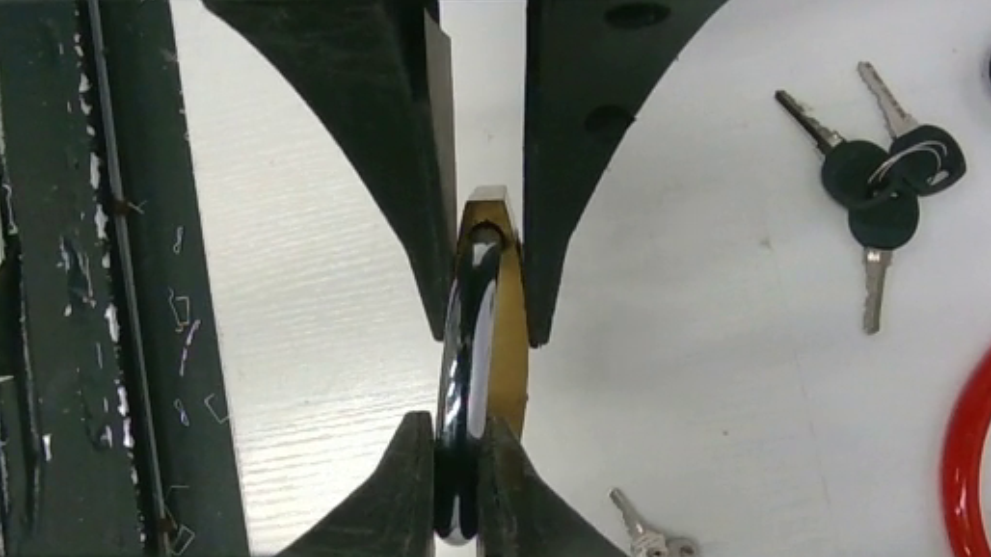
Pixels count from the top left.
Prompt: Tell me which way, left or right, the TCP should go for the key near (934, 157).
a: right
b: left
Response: a

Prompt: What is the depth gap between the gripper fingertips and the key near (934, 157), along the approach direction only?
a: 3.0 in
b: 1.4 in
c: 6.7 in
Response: c

